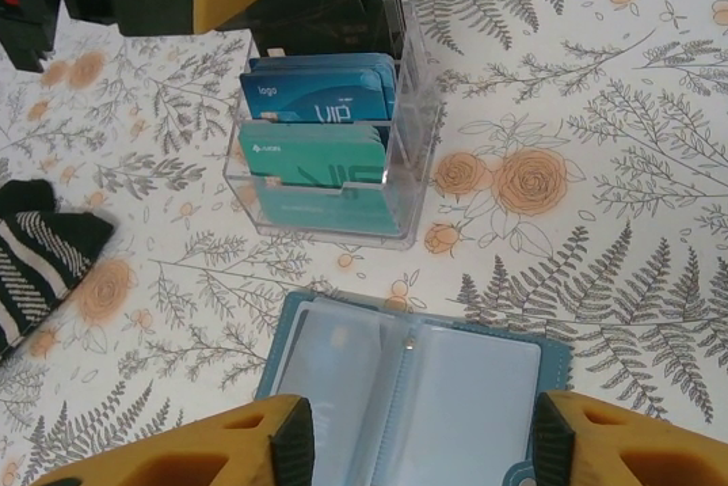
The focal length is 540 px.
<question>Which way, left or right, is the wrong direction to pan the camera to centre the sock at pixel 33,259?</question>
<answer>Right</answer>
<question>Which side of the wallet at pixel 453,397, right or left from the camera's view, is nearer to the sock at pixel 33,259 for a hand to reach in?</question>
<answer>Left</answer>
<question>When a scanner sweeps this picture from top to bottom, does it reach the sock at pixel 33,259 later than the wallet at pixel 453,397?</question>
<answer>No</answer>
